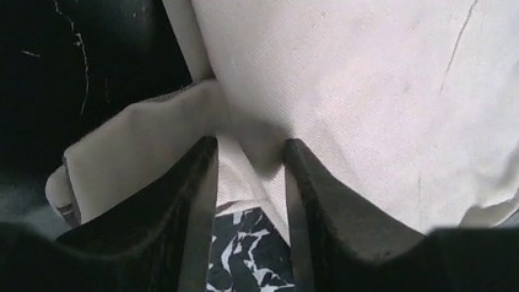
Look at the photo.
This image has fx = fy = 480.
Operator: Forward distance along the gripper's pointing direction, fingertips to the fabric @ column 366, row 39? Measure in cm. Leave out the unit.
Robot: 2.5
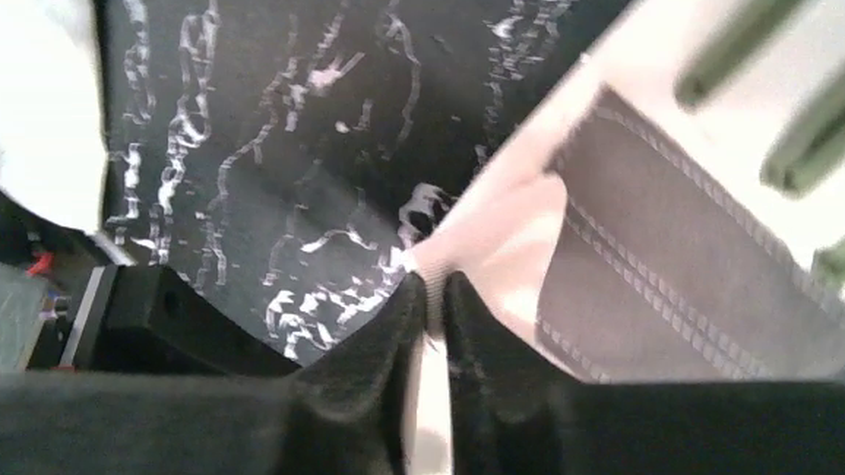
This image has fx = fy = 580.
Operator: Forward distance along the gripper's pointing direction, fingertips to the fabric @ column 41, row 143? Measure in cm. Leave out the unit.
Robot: 20.8
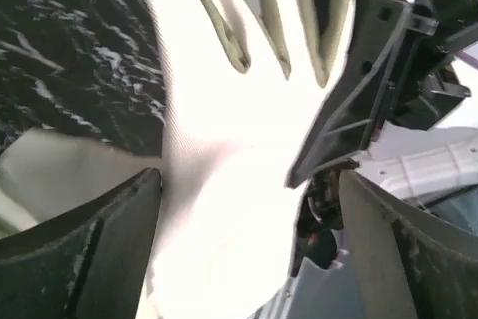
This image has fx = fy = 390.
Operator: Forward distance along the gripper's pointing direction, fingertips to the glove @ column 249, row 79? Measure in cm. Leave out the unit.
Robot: 4.3
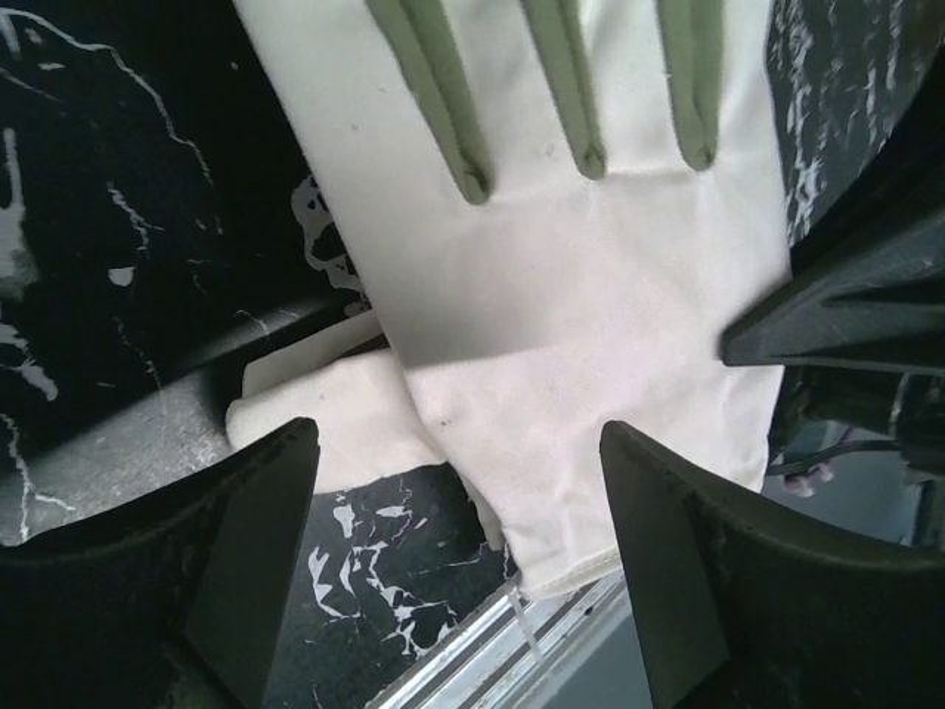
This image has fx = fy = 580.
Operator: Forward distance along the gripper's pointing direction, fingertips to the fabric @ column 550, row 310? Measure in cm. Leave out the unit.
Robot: 4.2
